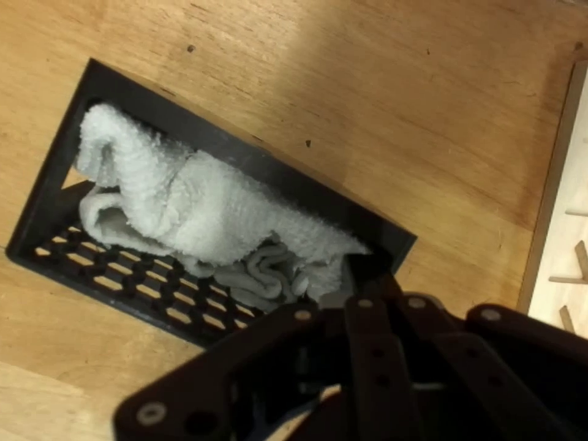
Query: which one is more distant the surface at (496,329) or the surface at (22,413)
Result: the surface at (22,413)
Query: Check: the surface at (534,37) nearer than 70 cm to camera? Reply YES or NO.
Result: YES
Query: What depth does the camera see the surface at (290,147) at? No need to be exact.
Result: 29 cm
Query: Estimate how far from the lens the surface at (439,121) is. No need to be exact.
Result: 30 cm
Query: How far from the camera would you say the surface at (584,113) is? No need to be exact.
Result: 30 cm
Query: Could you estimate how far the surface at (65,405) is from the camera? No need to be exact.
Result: 32 cm
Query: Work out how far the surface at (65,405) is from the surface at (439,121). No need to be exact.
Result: 33 cm
